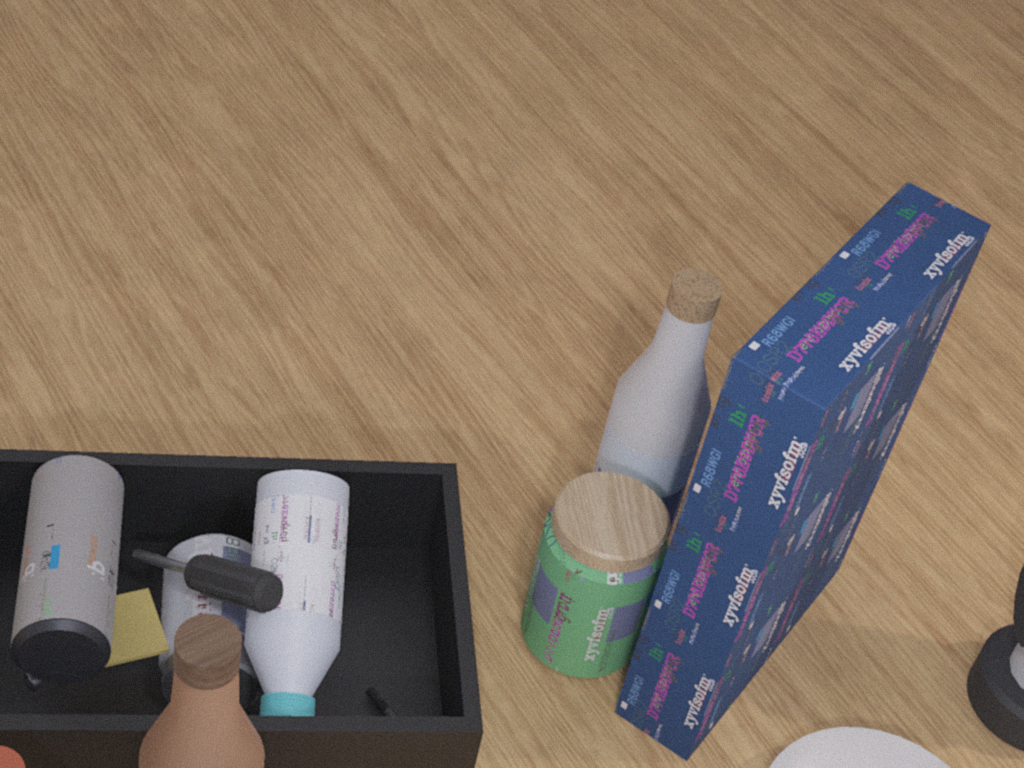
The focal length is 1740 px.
the bottle @ (665, 395) distance to camera: 41.1 inches.
the screwdriver @ (224, 580) z-depth: 38.3 inches.
distance from the screwdriver @ (224, 580) to the bottle @ (665, 395): 11.1 inches.
measured depth of the spot at (366, 644): 42.3 inches.
depth of the can @ (69, 570): 37.5 inches.
depth at the spot at (671, 724): 41.0 inches.
the spot at (455, 508) observed depth: 42.1 inches.
